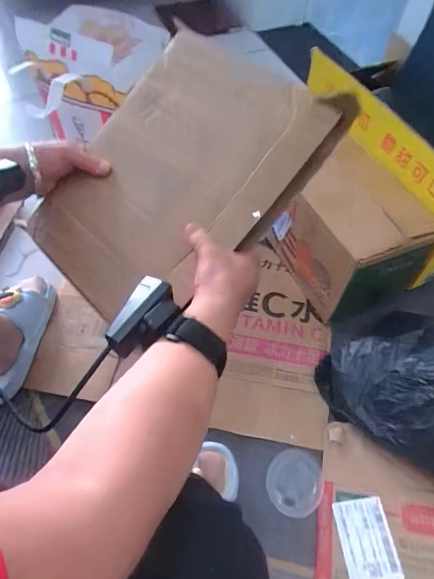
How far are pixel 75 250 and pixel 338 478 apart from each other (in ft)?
1.680

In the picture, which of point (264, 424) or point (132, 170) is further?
point (264, 424)

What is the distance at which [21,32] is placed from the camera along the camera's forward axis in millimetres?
775

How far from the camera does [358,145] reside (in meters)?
0.724

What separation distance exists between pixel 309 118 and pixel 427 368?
38.0 cm

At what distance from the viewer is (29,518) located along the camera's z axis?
0.198 metres

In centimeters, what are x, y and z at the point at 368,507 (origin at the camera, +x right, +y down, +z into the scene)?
(22.1, 31.8, 55.4)

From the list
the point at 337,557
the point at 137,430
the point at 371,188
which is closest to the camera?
the point at 137,430

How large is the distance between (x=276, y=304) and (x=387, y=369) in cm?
24.5

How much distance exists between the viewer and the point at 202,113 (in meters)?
0.434

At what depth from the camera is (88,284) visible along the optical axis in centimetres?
43.0

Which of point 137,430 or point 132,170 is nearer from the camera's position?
point 137,430

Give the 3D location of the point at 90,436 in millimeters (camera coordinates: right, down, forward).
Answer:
(-77, 89, 231)

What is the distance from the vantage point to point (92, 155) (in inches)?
18.02

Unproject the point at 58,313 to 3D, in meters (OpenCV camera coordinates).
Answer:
(-0.319, 0.048, 0.765)

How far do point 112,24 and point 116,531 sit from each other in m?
1.012

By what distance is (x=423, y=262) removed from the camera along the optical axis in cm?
68.2

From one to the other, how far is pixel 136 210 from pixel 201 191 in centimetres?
7.8

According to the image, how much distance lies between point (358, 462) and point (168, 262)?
44.3cm

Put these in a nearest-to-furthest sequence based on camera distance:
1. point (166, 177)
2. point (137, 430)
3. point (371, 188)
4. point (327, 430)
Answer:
point (137, 430) < point (166, 177) < point (327, 430) < point (371, 188)

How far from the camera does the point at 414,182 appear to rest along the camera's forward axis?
65.9cm

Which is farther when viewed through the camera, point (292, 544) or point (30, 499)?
point (292, 544)

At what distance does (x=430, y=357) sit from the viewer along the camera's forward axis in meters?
0.554
